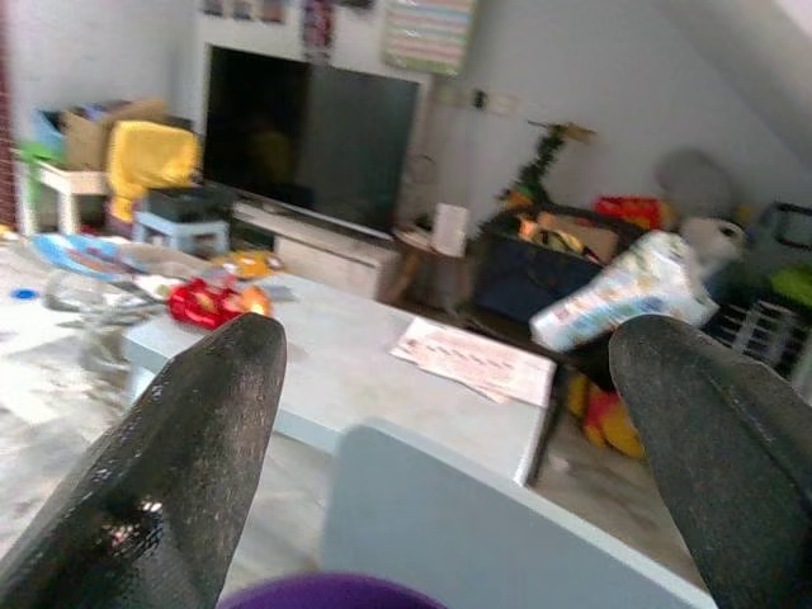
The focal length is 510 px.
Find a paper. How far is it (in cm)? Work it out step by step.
Pixel: (495, 368)
Opposite edges: (400, 340), (548, 389)
Size in pixels = √((548 - 400)² + (389 - 340)²) = 156 px
True size ≈ 31.6 cm
Depth = focal length · true size / size in pixels = 510 · 31.6 / 156 = 103.3 cm
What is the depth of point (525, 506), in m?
0.44
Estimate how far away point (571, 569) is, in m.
0.42
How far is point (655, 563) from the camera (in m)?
0.41
